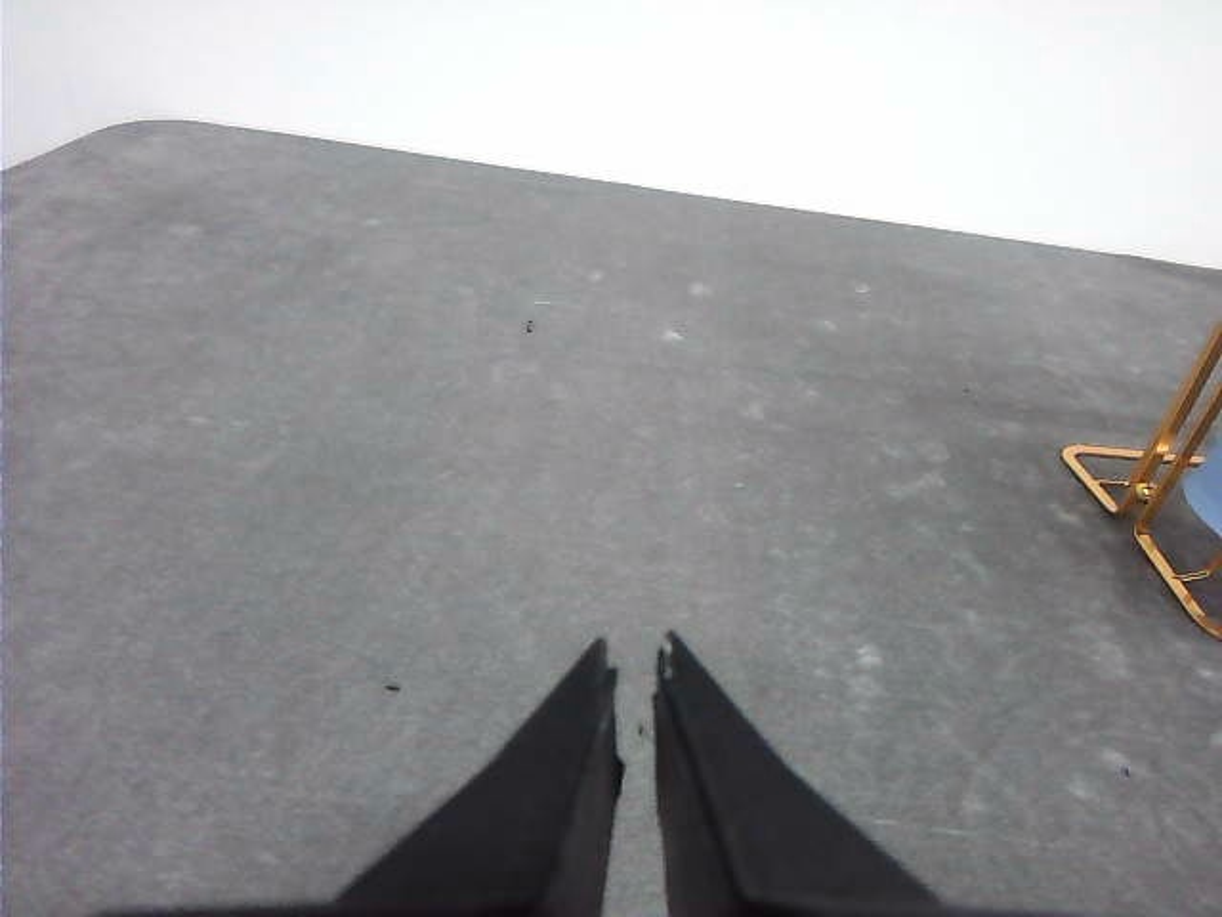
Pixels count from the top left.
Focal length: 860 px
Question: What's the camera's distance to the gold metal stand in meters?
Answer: 0.410

